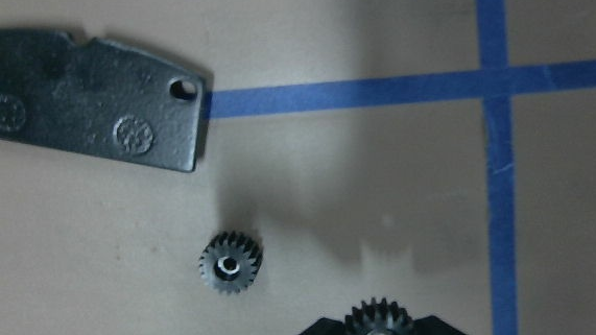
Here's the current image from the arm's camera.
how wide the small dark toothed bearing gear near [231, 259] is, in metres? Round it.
0.02 metres

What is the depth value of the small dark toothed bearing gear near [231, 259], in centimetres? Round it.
18 centimetres

